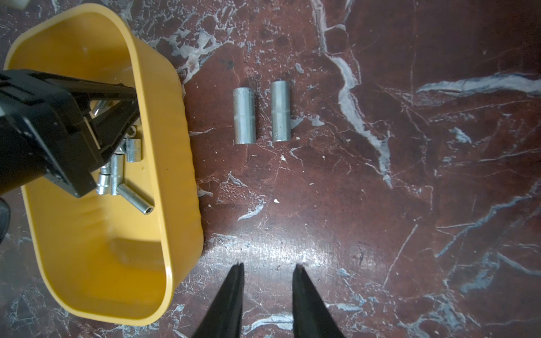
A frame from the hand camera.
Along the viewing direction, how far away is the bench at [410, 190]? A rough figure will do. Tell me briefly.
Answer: Looks like 0.16 m.
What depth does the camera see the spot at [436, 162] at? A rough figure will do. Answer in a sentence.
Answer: That's 0.15 m.
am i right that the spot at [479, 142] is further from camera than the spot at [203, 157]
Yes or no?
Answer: No.
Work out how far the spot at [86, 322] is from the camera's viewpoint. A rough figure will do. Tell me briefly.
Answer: Somewhere near 0.29 m.
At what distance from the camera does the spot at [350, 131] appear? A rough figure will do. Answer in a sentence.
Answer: The depth is 0.17 m.
